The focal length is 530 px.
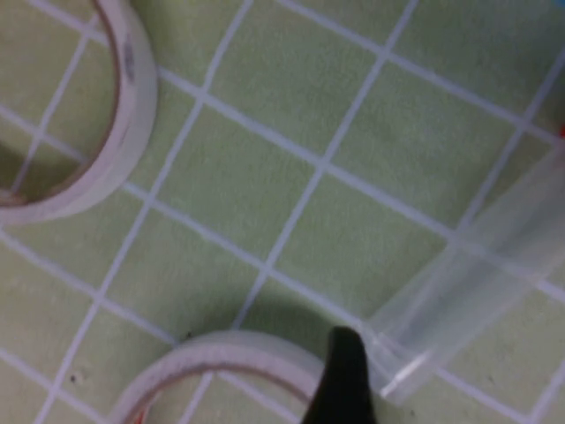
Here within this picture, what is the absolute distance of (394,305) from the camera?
0.169 m

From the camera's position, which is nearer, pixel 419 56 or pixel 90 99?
pixel 419 56

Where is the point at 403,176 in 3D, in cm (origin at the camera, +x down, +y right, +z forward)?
(-1.3, 4.0, 16.6)

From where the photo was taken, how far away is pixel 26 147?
0.188 metres

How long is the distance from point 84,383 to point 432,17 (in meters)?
0.168

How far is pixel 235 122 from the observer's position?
0.571 ft

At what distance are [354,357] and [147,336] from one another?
0.349 feet

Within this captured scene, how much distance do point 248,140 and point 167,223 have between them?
0.040m

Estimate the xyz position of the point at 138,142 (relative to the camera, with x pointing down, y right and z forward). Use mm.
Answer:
(-25, -45, 175)

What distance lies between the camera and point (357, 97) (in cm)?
16.7

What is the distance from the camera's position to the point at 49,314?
7.51 inches

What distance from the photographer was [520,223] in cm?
16.1

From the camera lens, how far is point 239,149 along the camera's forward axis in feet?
0.573

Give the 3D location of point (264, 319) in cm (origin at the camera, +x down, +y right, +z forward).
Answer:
(3.4, -0.4, 17.7)

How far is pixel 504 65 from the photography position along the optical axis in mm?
159

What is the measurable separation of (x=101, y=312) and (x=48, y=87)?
0.080 m

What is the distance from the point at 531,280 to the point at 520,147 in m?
0.040

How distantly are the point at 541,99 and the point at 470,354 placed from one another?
0.080 metres

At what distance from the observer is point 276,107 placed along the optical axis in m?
0.171
